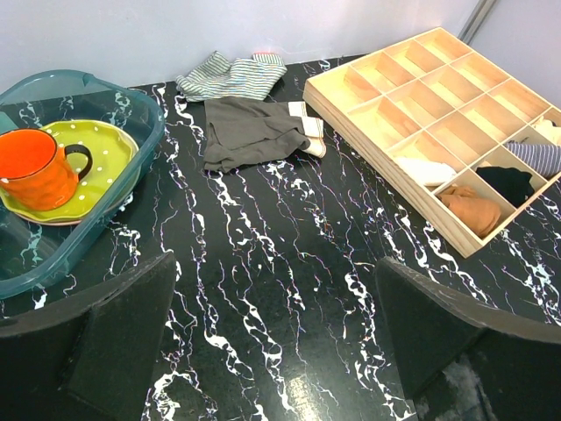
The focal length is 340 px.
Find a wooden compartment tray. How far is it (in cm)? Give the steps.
Location: (425, 98)
Endpoints: (377, 51), (530, 202)
Size in the image = sqrt((530 - 377)^2 + (202 - 51)^2) = 215 px
Actual size ≈ 45.1 cm
Depth = focal length * actual size / size in the image = 340 * 45.1 / 215 = 71.3 cm
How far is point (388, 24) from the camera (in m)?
0.80
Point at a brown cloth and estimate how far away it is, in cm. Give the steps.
Location: (479, 214)
Endpoints: (451, 186), (493, 226)
Size in the image = sqrt((493 - 451)^2 + (226 - 186)^2) = 58 px
Actual size ≈ 9.8 cm
Depth = focal length * actual size / size in the image = 340 * 9.8 / 58 = 57.4 cm
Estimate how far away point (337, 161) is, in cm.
64.5
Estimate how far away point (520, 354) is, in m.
0.06
